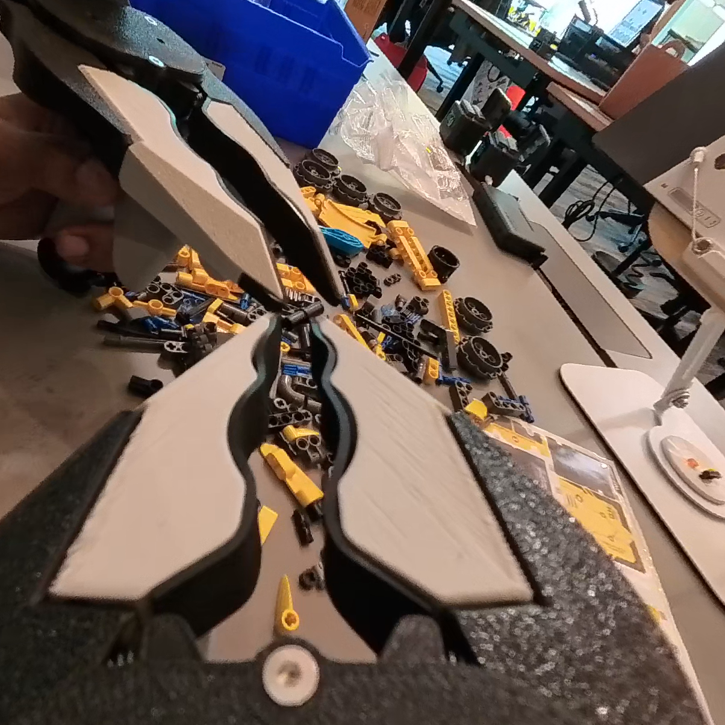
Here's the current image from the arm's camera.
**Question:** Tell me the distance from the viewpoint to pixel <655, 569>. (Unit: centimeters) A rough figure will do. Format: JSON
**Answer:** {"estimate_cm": 34}

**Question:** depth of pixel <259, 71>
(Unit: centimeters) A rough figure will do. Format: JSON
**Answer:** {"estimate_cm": 45}

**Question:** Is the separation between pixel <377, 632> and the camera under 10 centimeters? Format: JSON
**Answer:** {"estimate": true}

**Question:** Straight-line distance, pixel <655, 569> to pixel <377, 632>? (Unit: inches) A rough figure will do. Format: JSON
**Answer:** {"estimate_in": 13}

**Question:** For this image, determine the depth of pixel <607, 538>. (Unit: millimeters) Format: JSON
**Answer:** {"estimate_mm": 338}

